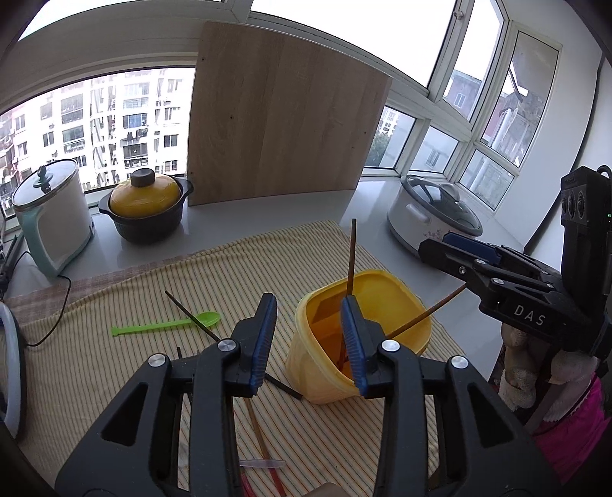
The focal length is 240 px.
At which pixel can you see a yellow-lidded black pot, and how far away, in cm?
(147, 205), 33.4 cm

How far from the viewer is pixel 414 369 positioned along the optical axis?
0.207ft

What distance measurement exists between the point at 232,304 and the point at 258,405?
0.519 feet

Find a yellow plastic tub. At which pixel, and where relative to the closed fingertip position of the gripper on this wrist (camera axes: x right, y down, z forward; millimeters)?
(386, 305), offset (104, 49, 154)

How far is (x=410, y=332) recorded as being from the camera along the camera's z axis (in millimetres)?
249

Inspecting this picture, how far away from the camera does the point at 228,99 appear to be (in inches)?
15.48

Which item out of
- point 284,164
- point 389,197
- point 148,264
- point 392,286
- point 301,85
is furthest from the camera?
point 389,197

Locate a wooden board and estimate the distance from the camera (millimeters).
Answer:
(282, 125), 504 millimeters

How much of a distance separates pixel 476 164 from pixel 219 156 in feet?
5.66

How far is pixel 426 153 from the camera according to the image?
1.18 m

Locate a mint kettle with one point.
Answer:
(49, 218)

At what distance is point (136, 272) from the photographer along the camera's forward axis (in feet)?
1.05

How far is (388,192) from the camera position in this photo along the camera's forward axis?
87.6 cm

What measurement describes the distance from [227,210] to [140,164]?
0.849 ft

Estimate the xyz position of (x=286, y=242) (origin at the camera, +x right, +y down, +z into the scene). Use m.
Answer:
(-0.041, 0.002, 0.483)

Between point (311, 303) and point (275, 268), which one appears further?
point (275, 268)

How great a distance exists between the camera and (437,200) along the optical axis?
0.54 metres

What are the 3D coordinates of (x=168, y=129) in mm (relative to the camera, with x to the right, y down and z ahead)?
(-325, -262, 438)

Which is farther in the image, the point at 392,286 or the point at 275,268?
the point at 275,268

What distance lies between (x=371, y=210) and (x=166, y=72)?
26.76 inches

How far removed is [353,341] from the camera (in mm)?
87

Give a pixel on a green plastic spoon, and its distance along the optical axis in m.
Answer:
[168,324], 0.278 m

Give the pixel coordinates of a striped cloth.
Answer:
(126, 374)
